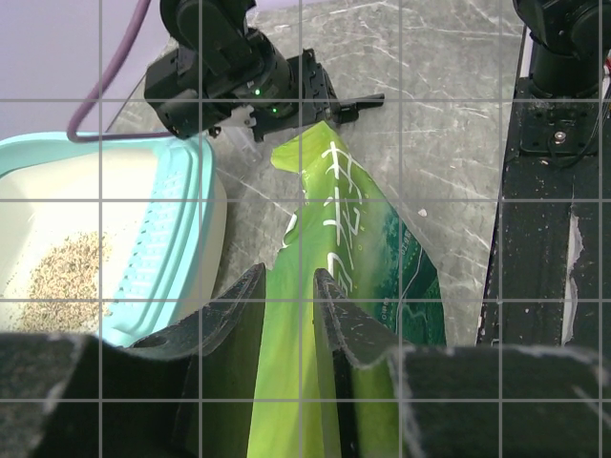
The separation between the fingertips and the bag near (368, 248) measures 10 centimeters.
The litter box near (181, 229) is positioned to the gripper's left.
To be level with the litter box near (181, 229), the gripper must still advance 16 centimeters.
